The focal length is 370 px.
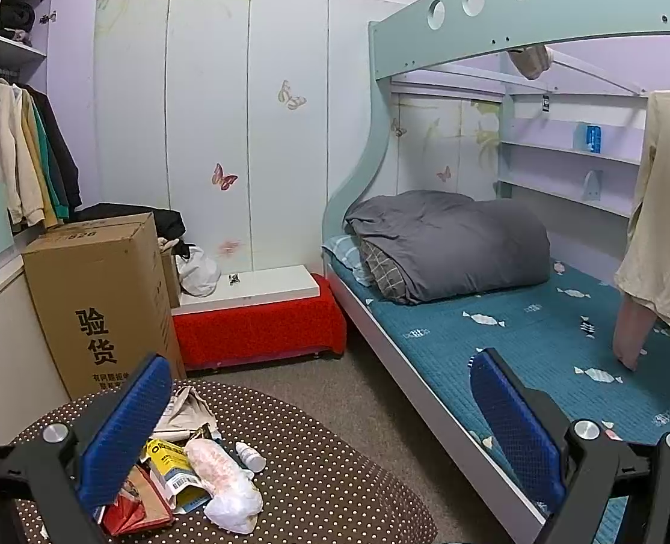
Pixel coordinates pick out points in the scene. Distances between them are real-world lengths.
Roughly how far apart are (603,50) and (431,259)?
1387 mm

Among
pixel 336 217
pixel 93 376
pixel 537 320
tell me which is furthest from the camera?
pixel 336 217

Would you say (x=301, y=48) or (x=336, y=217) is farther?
(x=336, y=217)

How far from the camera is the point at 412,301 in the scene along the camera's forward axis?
143.1 cm

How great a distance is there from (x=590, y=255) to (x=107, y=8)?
274.8 centimetres

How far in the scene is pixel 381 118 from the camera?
1810mm

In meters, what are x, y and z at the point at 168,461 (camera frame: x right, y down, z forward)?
(-0.196, 0.231, 0.370)

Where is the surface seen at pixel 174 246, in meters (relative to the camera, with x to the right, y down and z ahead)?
(-0.713, -0.109, 1.538)

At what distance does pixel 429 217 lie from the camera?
165.3 cm

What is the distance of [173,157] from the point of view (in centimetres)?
159.5

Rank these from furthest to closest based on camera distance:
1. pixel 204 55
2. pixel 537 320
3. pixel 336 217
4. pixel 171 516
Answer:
pixel 336 217
pixel 204 55
pixel 537 320
pixel 171 516

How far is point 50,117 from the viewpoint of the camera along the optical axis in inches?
45.26

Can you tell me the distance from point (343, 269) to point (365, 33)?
1.238 meters

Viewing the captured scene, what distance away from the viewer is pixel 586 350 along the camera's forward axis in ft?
3.474

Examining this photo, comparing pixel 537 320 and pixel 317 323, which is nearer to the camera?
pixel 537 320

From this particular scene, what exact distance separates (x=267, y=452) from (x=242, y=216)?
1.493 metres

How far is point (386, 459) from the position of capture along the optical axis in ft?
4.034

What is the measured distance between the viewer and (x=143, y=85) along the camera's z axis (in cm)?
142.0

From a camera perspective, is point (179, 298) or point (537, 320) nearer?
point (537, 320)

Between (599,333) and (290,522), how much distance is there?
132.3 cm

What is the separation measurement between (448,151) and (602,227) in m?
0.977

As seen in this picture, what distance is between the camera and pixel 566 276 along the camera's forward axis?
5.381ft

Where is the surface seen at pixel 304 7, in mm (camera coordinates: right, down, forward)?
(-142, -1314, 1504)
